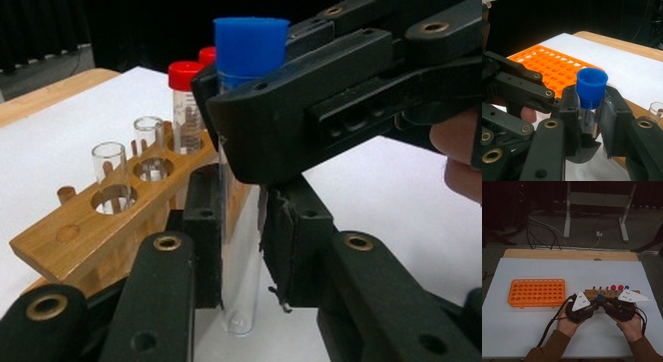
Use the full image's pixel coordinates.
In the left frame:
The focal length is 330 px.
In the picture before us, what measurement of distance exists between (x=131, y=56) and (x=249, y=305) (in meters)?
1.388

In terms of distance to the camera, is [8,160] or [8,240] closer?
[8,240]

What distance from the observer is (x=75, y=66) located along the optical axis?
6.718 feet

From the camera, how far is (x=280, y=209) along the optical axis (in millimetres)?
80

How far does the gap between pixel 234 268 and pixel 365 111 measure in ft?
0.173

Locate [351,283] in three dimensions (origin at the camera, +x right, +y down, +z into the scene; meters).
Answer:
(0.020, 0.019, 0.063)

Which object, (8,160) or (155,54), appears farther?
(155,54)

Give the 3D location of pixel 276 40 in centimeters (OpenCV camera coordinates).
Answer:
(0.7, -2.8, 6.6)

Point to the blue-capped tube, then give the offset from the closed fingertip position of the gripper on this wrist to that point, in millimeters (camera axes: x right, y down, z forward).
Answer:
[241,225], offset (1, 4, -28)

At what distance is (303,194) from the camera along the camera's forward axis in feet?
0.272

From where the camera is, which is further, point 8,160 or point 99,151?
point 8,160

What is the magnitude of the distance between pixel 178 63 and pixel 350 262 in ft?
0.494

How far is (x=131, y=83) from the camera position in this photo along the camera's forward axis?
18.25 inches

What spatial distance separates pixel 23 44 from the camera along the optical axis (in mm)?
1914

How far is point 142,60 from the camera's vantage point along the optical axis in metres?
1.286

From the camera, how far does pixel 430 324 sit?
0.053m

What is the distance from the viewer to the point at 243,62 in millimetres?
67
